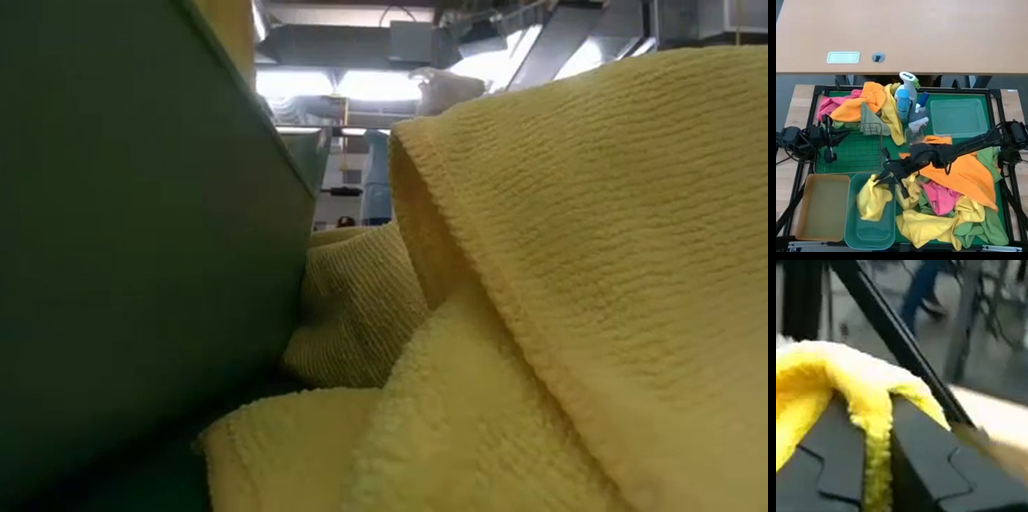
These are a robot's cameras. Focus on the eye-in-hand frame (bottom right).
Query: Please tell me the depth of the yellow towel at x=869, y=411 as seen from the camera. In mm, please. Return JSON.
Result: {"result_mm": 88}
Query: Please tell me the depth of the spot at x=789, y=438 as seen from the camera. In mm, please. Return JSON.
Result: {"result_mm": 100}
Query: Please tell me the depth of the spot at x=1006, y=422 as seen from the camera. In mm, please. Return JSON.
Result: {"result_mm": 603}
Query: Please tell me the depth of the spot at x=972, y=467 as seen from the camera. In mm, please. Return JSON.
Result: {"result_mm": 72}
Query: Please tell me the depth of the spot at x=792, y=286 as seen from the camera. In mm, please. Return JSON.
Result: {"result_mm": 464}
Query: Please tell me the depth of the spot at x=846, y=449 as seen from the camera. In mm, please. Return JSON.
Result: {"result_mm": 74}
